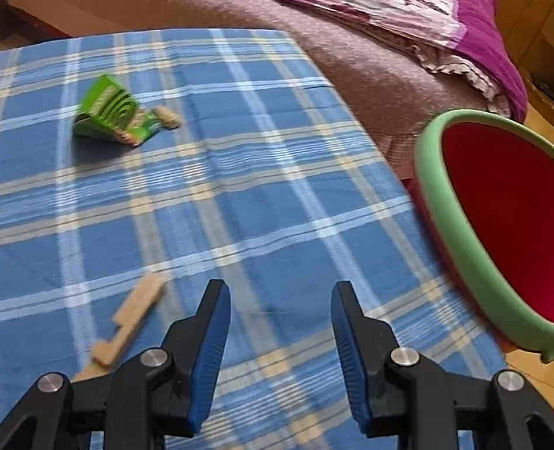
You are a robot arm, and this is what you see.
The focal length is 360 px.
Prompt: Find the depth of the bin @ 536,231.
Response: Maybe 34.8 cm.

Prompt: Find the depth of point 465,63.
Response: Maybe 55.0 cm.

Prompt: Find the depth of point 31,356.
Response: Maybe 13.9 cm.

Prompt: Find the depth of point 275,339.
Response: Maybe 17.7 cm.

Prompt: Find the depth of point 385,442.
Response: Maybe 15.5 cm.

